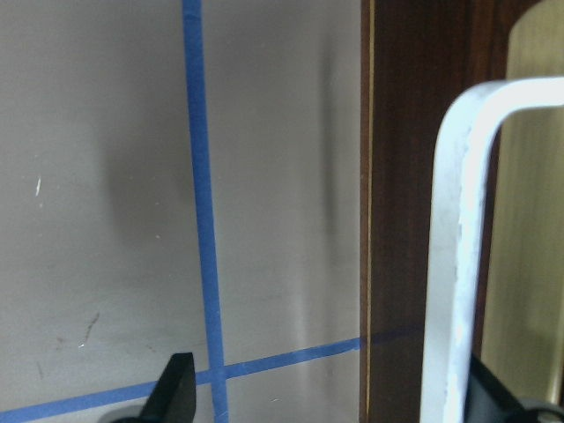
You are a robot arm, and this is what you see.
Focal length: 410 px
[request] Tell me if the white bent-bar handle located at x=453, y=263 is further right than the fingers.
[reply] yep
